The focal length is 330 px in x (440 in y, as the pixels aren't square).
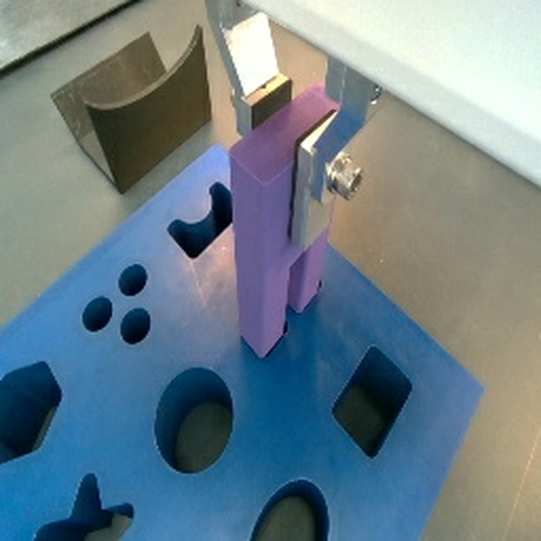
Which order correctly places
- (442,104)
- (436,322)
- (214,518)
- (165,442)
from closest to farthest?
(442,104), (214,518), (165,442), (436,322)

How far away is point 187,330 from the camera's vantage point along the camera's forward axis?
0.201 m

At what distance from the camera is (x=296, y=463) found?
0.555ft

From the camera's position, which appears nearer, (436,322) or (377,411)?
(377,411)

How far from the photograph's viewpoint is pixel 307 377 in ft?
0.619

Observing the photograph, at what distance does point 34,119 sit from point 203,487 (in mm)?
365

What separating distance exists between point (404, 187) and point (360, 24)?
0.904ft

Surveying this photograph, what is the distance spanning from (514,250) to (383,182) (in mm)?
121

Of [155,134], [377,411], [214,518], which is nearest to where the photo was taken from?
[214,518]

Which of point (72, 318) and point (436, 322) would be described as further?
point (436, 322)

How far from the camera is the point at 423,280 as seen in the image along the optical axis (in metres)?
0.275

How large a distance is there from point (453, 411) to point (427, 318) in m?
0.089

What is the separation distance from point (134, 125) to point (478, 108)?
0.948 feet

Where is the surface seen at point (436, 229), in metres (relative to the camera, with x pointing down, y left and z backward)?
(-0.030, -0.156, -0.298)

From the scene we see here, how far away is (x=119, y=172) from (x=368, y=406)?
10.20 inches

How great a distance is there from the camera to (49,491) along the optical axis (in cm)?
16.4

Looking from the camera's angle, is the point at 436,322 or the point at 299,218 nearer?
the point at 299,218

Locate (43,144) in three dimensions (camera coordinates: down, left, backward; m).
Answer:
(-0.101, 0.233, -0.346)

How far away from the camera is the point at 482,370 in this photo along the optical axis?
0.794 feet

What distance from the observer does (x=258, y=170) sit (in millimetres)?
118

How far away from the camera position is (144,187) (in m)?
0.320

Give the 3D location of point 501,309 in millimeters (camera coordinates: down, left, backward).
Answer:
(22, -191, -263)

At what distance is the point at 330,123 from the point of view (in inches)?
4.24
